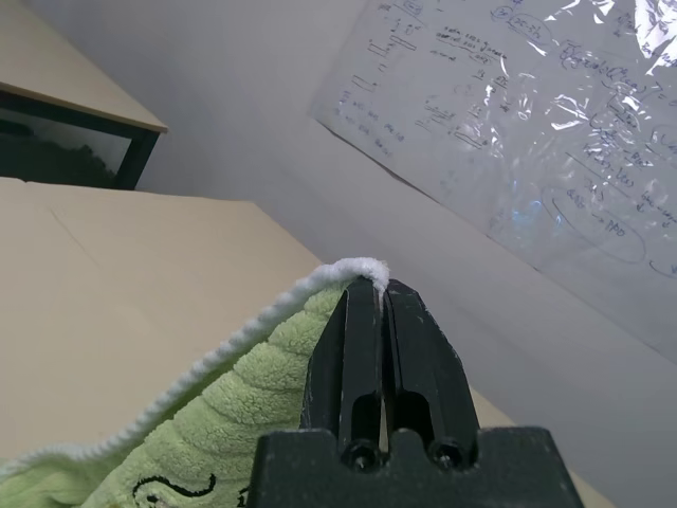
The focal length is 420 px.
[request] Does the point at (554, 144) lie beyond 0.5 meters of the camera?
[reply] yes
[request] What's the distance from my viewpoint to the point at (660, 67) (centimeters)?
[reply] The camera is 98.1 centimeters from the point at (660, 67).
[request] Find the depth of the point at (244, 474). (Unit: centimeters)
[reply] About 15.4 centimeters.
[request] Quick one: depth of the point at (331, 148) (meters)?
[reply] I'd estimate 1.408 meters.
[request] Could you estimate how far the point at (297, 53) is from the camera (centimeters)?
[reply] Looks like 145.7 centimeters.
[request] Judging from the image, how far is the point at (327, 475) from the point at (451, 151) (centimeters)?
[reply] ~124.4 centimeters
